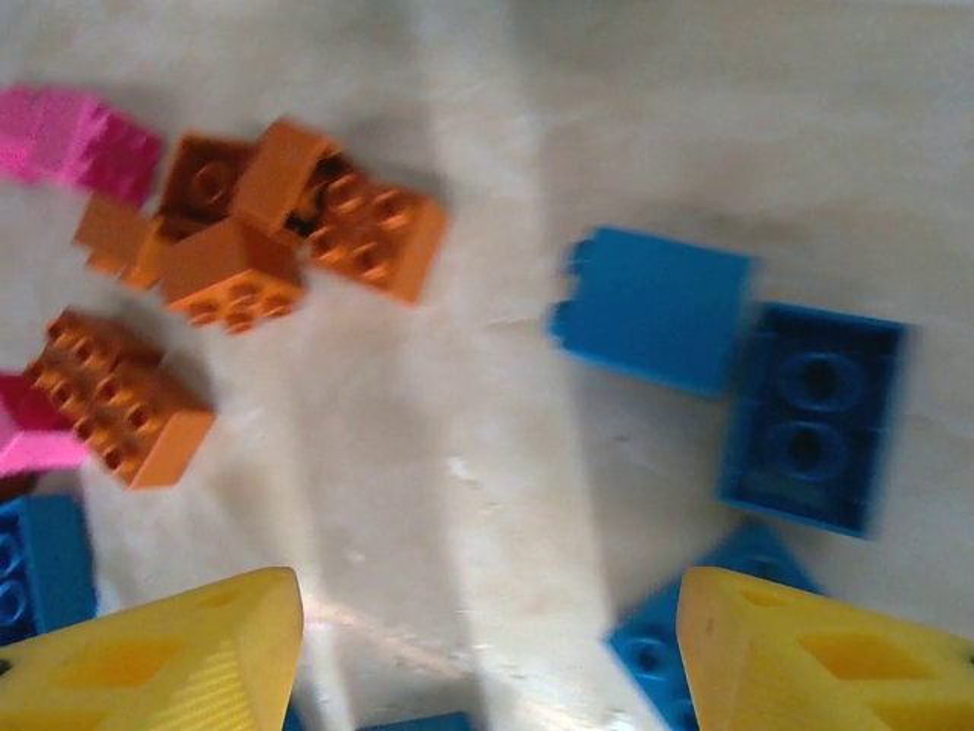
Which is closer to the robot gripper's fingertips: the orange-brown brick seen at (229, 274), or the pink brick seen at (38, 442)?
the orange-brown brick
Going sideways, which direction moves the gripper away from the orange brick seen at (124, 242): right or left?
right
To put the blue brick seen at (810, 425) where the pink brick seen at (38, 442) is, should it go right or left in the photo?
left
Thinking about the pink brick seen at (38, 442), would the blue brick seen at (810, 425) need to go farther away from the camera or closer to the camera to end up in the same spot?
farther
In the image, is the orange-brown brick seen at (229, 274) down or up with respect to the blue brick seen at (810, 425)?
up
